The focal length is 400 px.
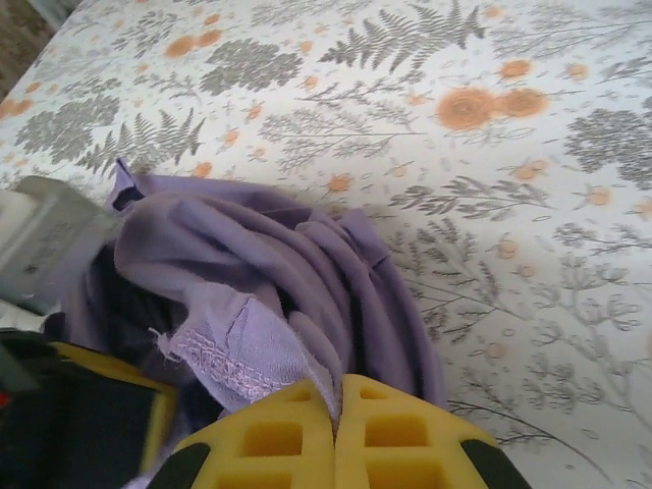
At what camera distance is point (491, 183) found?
283mm

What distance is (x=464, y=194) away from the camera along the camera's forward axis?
11.24 inches

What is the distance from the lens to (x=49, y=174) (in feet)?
1.447

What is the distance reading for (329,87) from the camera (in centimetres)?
37.8

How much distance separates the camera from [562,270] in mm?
242

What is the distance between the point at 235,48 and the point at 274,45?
50 millimetres

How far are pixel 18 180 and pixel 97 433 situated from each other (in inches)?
17.10

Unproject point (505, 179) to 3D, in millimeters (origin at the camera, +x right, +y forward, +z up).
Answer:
(126, 281, 46)

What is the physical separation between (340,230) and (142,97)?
1.101 ft

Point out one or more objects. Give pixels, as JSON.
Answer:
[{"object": "shirt", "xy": [276, 265]}]

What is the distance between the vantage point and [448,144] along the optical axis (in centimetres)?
30.9

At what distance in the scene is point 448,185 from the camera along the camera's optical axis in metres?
0.292

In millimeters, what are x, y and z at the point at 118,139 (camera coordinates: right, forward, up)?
(-232, 435, 116)

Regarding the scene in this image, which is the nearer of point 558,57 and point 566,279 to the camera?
point 566,279

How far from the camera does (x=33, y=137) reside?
48.8 centimetres

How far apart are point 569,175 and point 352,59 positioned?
0.748ft

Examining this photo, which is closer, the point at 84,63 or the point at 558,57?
the point at 558,57

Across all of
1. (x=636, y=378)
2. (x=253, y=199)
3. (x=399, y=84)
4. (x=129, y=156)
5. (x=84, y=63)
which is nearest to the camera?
(x=636, y=378)
